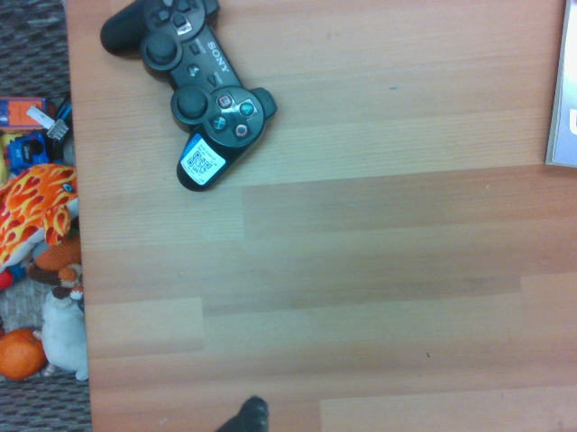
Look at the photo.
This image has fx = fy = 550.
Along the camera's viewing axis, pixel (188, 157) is 41 cm out.
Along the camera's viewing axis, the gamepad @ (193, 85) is 40 cm out.
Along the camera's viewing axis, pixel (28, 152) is 84 cm out.
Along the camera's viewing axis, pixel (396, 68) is 44 cm out.
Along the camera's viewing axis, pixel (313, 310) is 44 cm out.
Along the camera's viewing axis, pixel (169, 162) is 45 cm out.
